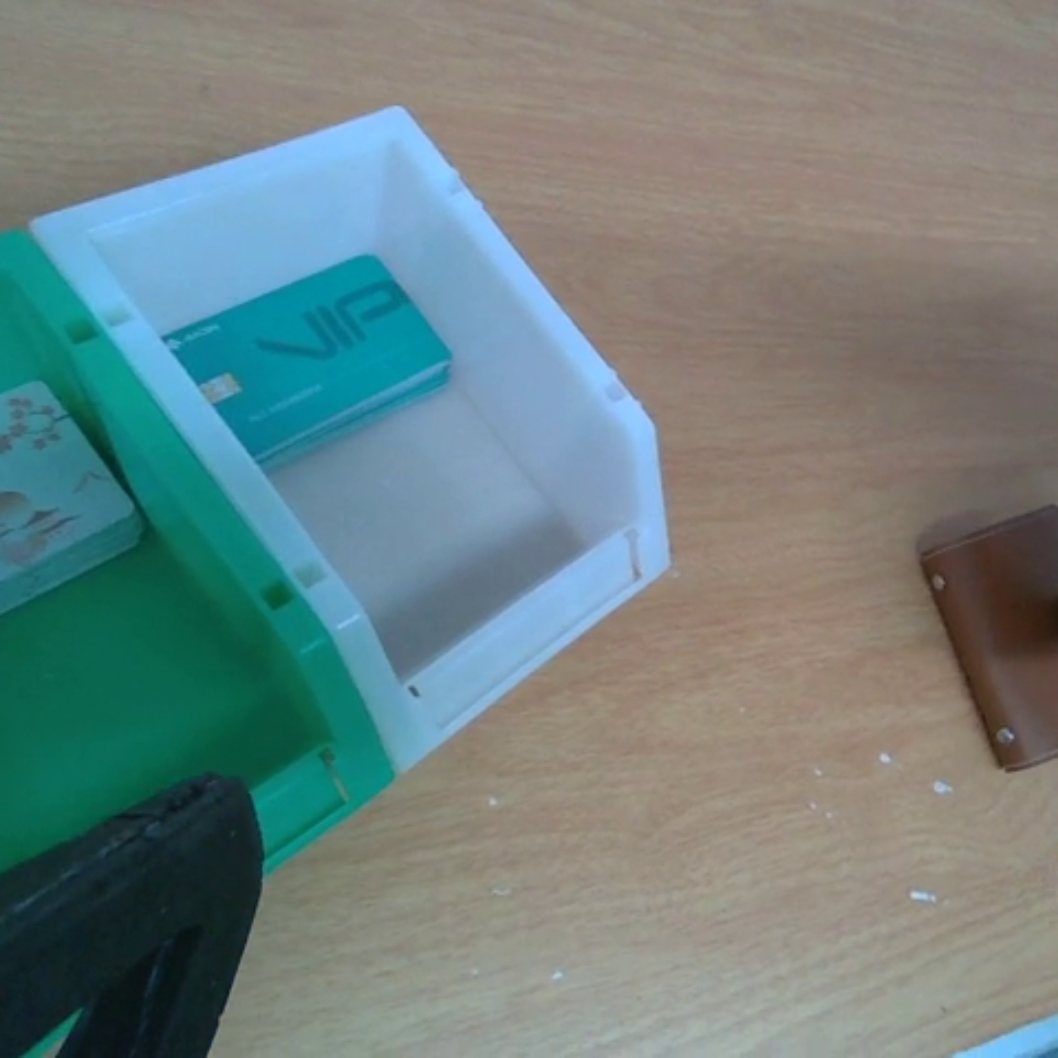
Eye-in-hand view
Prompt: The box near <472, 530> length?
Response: Around 18.5 centimeters, longest side.

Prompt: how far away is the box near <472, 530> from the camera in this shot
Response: 33.0 centimeters from the camera.

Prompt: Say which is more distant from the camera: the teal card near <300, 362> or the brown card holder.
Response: The brown card holder is the more distant one.

